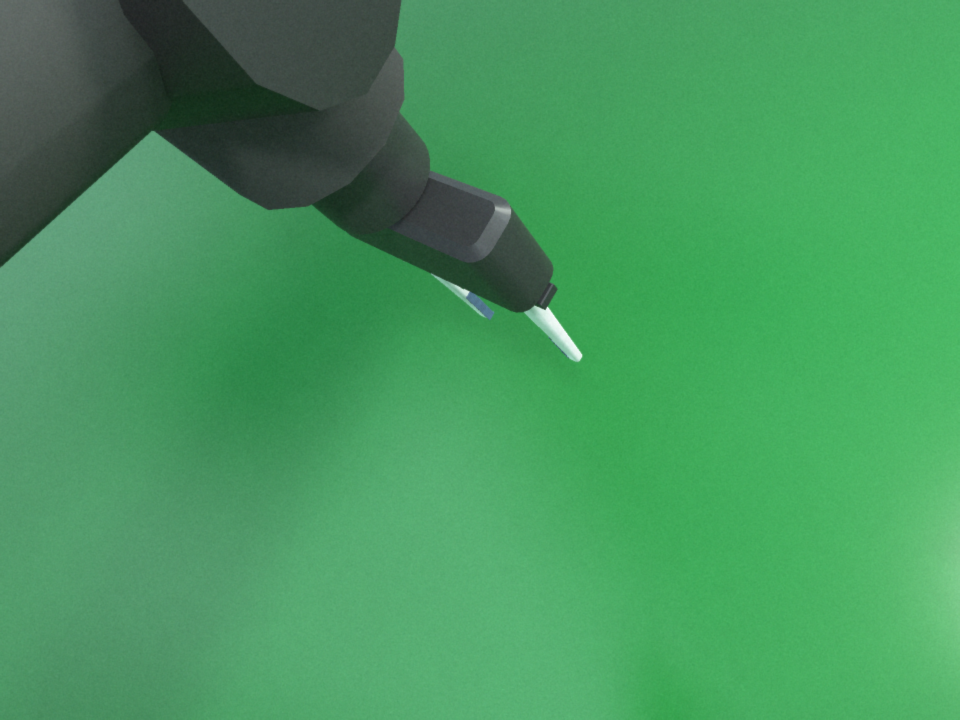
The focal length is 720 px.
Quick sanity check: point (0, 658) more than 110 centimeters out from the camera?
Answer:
No.
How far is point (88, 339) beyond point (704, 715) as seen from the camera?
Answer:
~50.6 centimeters.
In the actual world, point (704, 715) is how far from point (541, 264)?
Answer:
~37.1 centimeters.
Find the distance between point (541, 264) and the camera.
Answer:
~26.7 centimeters.
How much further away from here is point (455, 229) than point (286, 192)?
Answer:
~3.5 centimeters.
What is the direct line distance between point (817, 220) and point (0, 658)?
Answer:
~90.5 centimeters.
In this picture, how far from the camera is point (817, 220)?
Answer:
~70.8 centimeters.
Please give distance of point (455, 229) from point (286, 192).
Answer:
~5.9 centimeters.
